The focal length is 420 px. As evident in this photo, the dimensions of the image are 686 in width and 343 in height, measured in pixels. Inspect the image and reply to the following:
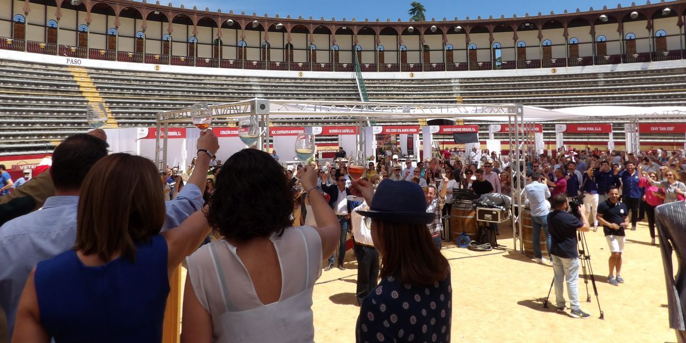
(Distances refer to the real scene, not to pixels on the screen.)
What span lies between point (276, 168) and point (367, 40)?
41.5m

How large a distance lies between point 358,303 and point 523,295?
104 inches

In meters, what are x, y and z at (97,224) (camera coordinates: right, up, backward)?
(-0.79, -0.17, -1.35)

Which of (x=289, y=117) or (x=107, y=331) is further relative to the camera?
(x=289, y=117)

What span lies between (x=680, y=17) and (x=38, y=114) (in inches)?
1830

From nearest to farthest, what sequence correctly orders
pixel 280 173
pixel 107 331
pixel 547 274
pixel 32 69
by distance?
1. pixel 107 331
2. pixel 280 173
3. pixel 547 274
4. pixel 32 69

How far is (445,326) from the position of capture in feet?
6.13

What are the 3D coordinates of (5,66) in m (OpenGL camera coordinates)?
(-20.43, 6.38, -25.31)

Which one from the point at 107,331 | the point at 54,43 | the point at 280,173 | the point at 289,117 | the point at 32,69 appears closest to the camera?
the point at 107,331

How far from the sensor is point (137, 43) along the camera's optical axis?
34.7m

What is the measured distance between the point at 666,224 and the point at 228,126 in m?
25.2

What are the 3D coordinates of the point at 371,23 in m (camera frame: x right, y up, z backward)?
(2.62, 13.73, -38.88)

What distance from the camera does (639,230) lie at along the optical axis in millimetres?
11117

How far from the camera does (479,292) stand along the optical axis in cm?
680

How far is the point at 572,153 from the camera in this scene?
20031mm

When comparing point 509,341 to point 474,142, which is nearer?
point 509,341

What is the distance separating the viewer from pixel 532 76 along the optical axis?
1409 inches

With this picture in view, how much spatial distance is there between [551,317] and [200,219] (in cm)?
566

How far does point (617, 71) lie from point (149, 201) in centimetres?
4097

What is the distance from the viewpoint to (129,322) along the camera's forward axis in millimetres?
1354

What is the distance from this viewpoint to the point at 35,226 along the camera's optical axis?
1.61 meters

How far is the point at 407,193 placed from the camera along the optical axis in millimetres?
1904

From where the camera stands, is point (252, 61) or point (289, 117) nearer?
point (289, 117)
